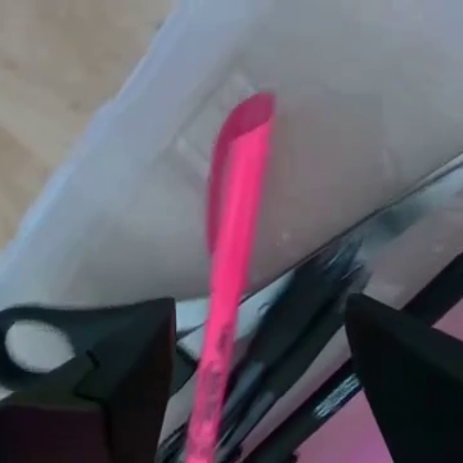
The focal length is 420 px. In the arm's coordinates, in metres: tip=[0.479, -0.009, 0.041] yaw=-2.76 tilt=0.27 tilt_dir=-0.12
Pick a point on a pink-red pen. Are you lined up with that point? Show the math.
Pink-red pen: at (234, 220)
Where the gripper would land: (271, 279)
Offset right in the image ≈ -0.010 m
Offset up in the image ≈ 0.020 m
Image right, in the arm's axes = (cos(yaw), sin(yaw)) = (cos(-2.76), sin(-2.76)) = (-0.928, -0.372)
Image up, in the arm's axes = (-sin(yaw), cos(yaw)) = (0.372, -0.928)
Move = offset right × image right + offset up × image up = -0.010 × (-0.928, -0.372) + 0.020 × (0.372, -0.928) = (0.017, -0.015) m
New position = tip + move = (0.479, -0.009) + (0.017, -0.015) = (0.496, -0.024) m
Distance to move = √(0.017² + (-0.015)²) = 0.023 m
Lined up (within 0.02 m)? 0.023 ≥ 0.02, so no
